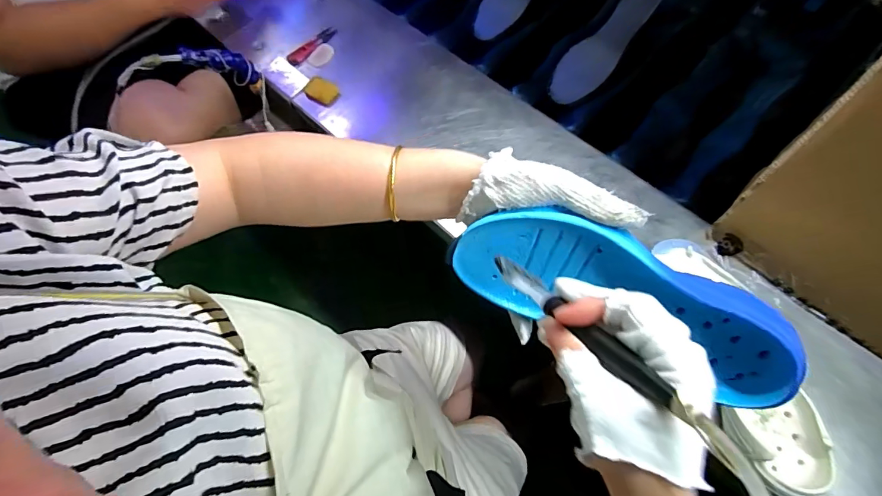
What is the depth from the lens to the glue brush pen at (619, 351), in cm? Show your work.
Opposite edges: (495, 258), (744, 458)
Physical span parallel to the image plane ≈ 18.4 cm
Span in the image = √((744 - 495)² + (458 - 258)²) = 319 px
Focal length ≈ 440 px
Distance = focal length · physical span / span in the image = 440 · 18.4 / 319 = 25.4 cm
